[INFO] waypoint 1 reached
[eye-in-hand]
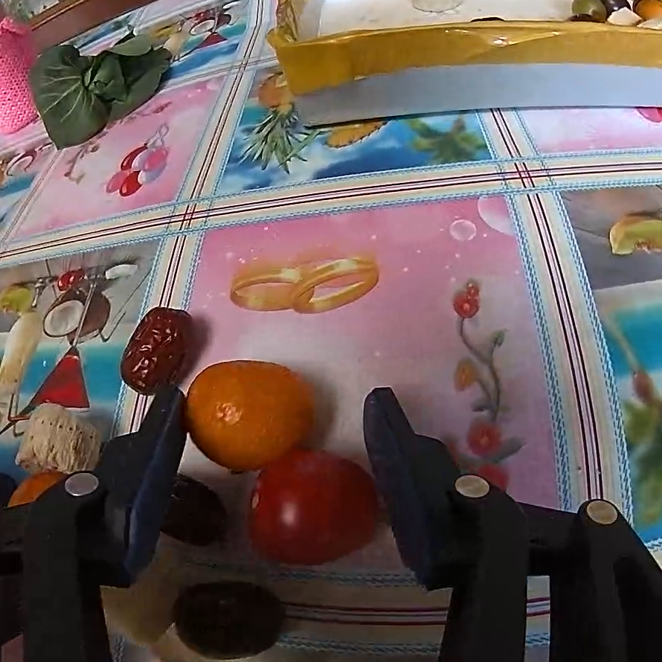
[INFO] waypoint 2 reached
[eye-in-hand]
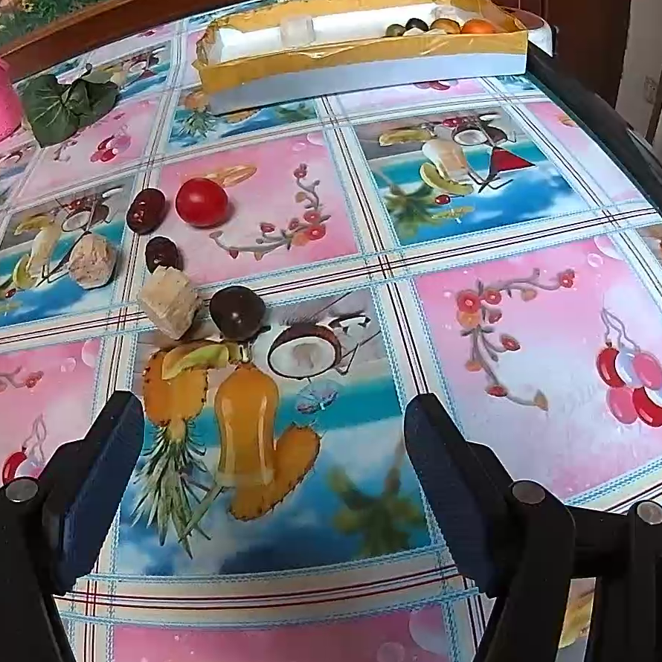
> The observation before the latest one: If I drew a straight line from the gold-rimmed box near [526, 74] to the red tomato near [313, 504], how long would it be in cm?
About 18.5 cm.
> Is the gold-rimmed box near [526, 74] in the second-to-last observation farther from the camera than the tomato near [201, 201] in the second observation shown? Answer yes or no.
No.
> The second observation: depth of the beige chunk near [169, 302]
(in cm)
About 21.1 cm.
